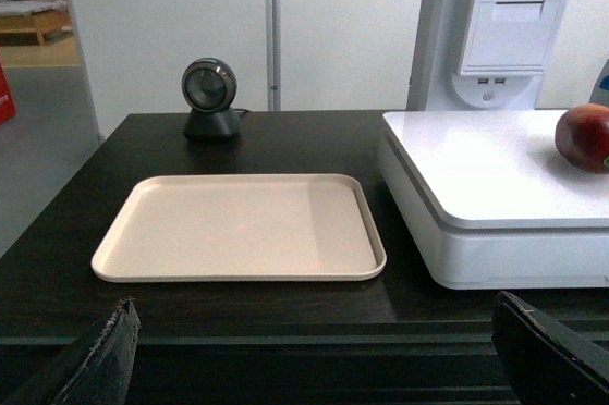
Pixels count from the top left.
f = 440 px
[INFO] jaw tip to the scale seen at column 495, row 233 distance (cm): 32
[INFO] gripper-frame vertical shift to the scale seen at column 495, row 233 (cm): 13 down
